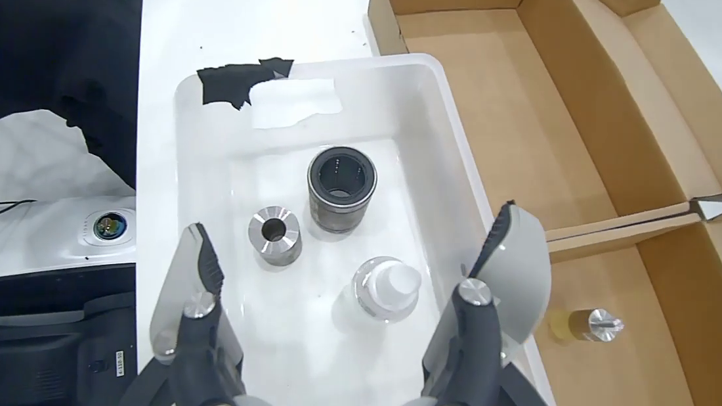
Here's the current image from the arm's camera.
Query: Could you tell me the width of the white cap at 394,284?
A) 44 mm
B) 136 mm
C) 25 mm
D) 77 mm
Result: C)
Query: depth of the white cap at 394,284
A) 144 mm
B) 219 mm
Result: A)
